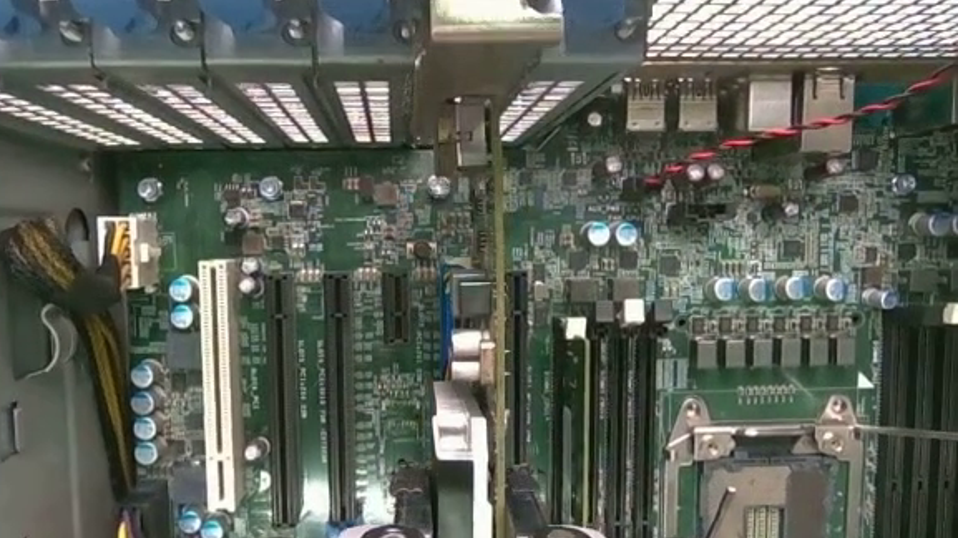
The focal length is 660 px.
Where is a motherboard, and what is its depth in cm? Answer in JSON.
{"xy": [698, 308], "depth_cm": 23.7}
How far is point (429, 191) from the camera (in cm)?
22.9
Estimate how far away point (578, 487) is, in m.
0.238
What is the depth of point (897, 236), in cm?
23.9
